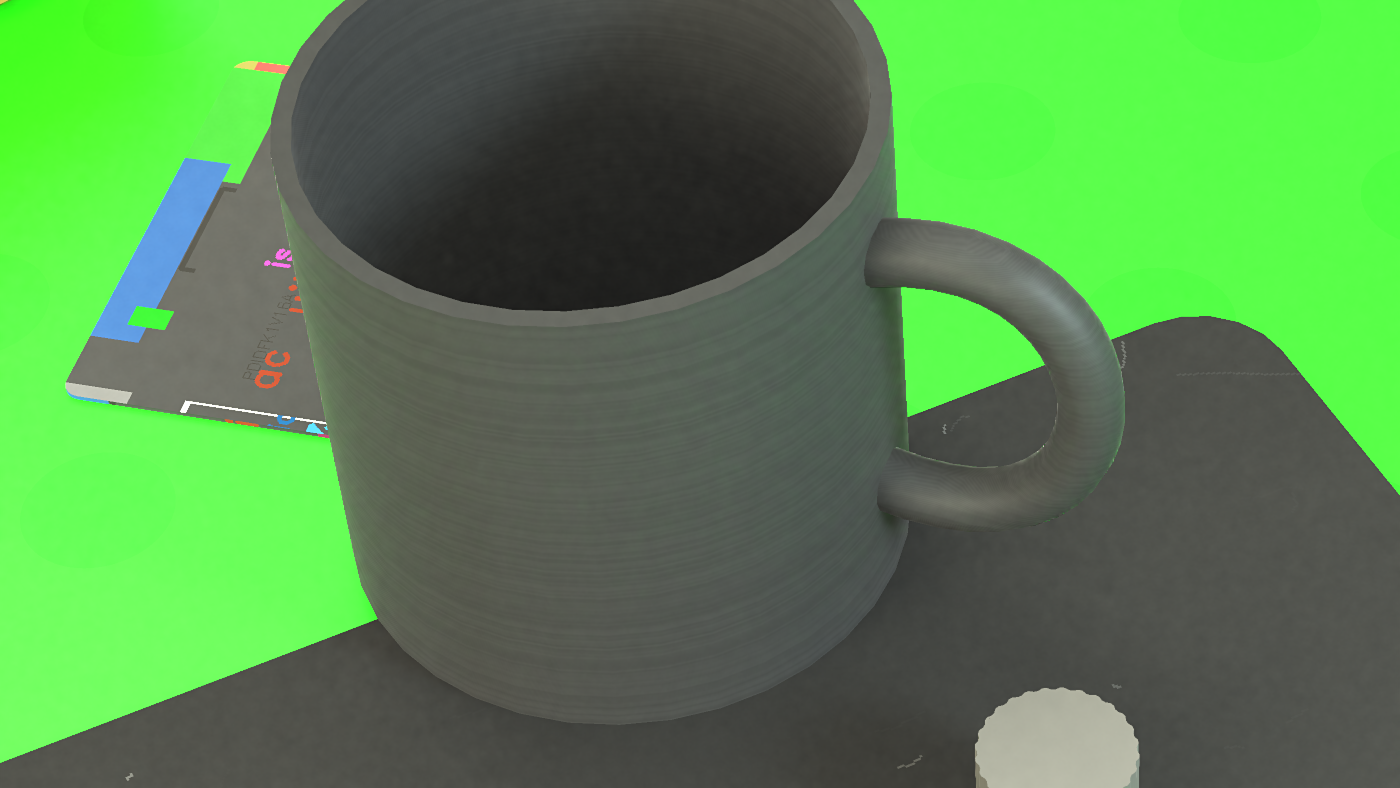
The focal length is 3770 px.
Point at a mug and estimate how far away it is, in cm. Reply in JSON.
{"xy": [656, 426], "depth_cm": 52.6}
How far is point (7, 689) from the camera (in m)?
0.586
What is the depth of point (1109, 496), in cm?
59.6
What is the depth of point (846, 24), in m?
0.550
